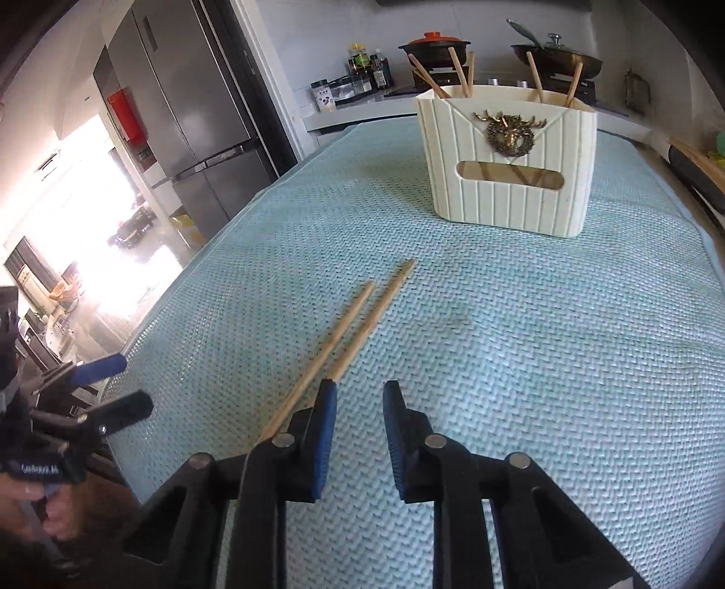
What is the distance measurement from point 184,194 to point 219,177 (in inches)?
16.56

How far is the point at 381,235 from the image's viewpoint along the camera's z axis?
0.892 ft

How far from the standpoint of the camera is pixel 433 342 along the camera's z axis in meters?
0.177

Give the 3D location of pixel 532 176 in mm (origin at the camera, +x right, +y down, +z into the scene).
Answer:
(143, -113, 176)

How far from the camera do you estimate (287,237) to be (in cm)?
32.3

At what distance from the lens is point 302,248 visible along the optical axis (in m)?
0.299

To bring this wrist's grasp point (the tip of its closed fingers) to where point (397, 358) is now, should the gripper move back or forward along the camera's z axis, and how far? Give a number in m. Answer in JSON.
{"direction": "forward", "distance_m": 0.048}

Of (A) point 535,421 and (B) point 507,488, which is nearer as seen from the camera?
(B) point 507,488

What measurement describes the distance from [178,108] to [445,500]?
137.5cm

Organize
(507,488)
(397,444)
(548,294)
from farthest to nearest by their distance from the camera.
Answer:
(548,294)
(397,444)
(507,488)

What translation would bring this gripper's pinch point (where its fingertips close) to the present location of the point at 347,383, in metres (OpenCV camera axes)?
(-0.008, 0.009, 0.046)

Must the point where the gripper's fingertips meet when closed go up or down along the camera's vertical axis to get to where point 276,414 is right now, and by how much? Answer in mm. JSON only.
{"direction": "down", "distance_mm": 31}

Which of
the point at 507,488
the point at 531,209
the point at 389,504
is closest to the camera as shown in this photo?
the point at 507,488

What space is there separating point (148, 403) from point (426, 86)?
3.314ft

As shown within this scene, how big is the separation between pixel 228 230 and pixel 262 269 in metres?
0.173

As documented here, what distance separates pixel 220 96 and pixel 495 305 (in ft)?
3.473

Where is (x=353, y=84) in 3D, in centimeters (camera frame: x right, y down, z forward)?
(-1.6, -79.8, 73.1)

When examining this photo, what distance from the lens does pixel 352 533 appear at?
0.368ft

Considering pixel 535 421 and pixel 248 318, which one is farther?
pixel 248 318

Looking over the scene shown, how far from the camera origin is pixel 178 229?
5.308 ft

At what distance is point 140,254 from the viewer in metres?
3.140

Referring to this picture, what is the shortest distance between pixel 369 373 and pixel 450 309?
7.2cm

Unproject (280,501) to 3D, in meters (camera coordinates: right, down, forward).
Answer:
(-0.020, 0.047, 0.057)

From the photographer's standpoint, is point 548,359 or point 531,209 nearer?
point 548,359

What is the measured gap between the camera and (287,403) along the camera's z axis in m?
0.174

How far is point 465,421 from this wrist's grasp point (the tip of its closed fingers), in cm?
6.4

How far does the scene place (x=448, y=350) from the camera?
0.169 m
